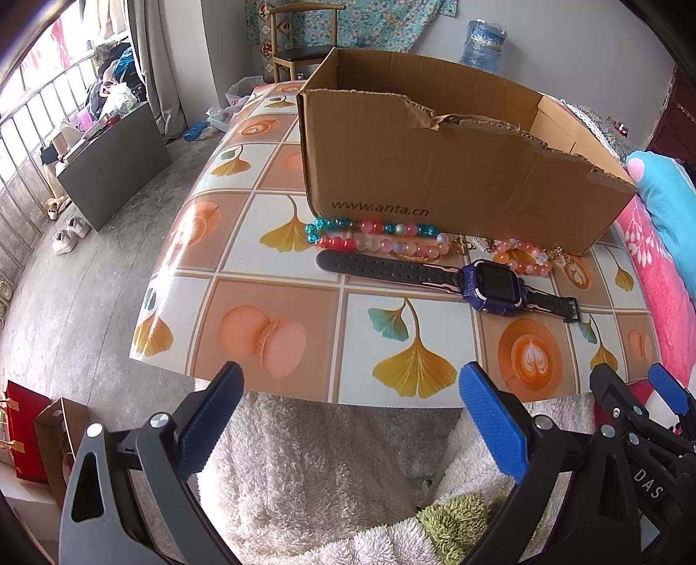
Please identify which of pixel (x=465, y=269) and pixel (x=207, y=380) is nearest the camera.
Pixel (x=207, y=380).
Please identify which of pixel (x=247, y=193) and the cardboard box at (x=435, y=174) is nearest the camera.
The cardboard box at (x=435, y=174).
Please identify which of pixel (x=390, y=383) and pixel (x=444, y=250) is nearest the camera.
Pixel (x=390, y=383).
